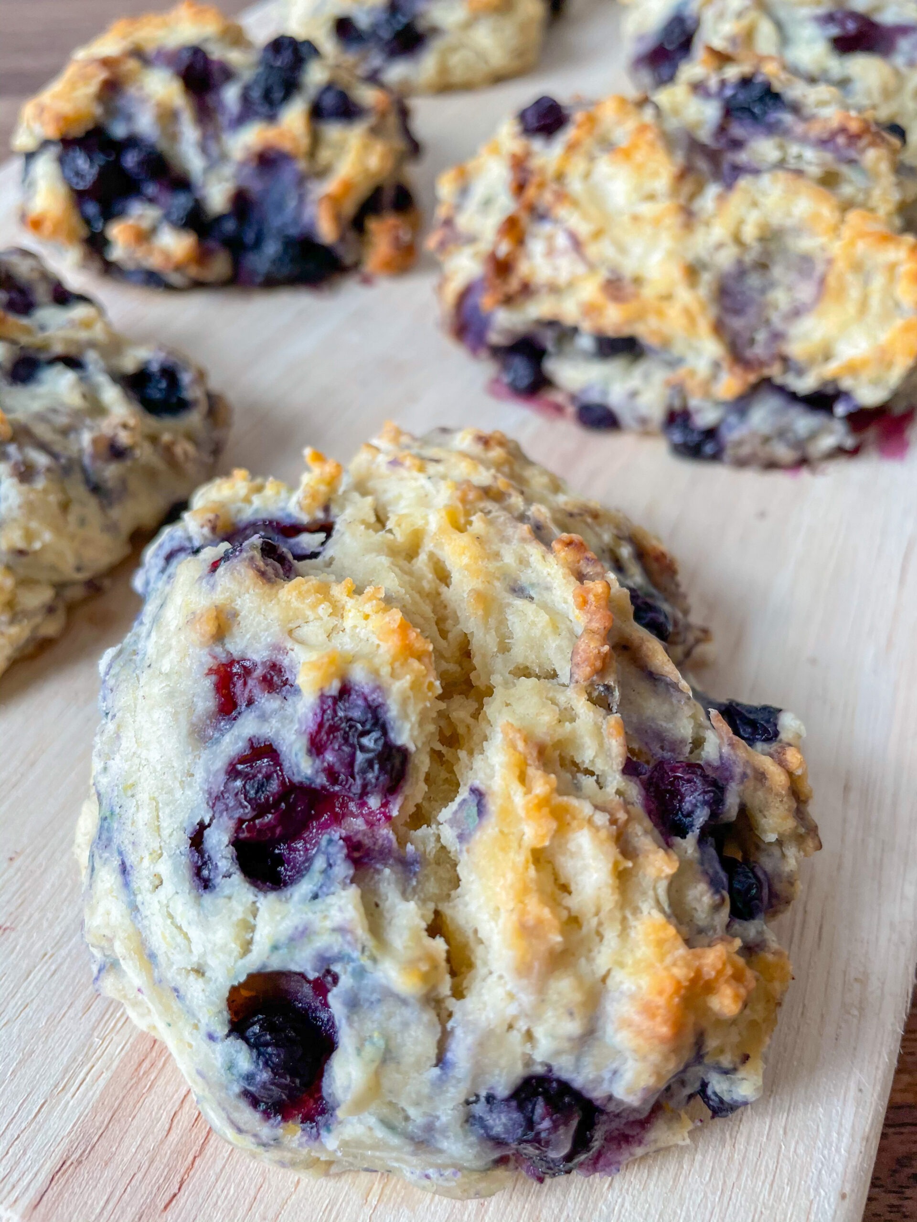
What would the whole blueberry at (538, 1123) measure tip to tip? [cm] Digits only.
1.3
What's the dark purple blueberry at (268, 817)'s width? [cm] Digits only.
1.3
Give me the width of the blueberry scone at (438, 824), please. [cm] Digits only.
8.2
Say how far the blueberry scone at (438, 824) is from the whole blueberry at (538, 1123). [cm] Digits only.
3.1
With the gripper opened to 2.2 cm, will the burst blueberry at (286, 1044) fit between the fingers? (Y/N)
Y
